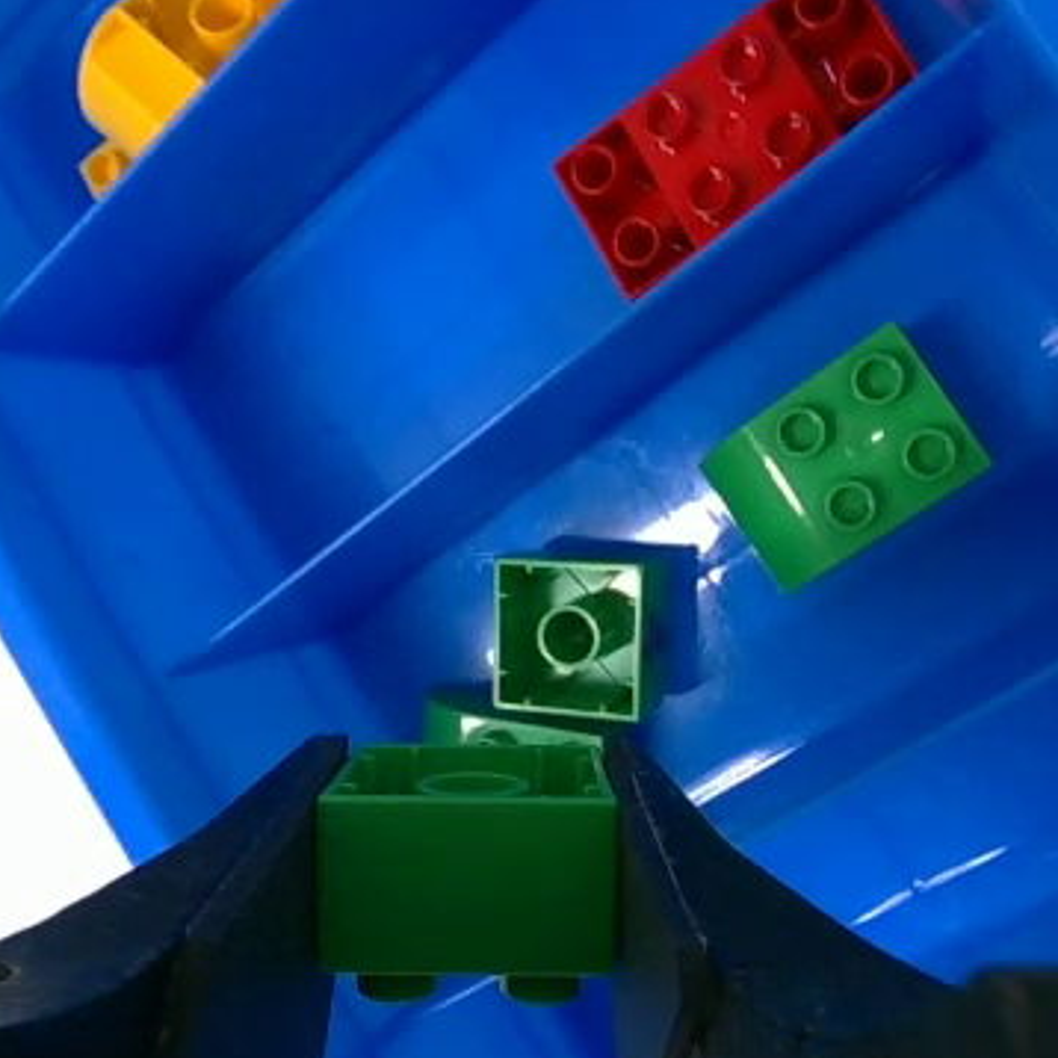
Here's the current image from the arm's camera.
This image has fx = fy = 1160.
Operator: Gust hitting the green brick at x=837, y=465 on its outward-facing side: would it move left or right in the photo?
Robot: left
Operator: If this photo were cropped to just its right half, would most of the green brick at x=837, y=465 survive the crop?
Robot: yes
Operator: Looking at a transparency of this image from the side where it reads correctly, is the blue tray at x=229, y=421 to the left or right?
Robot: left
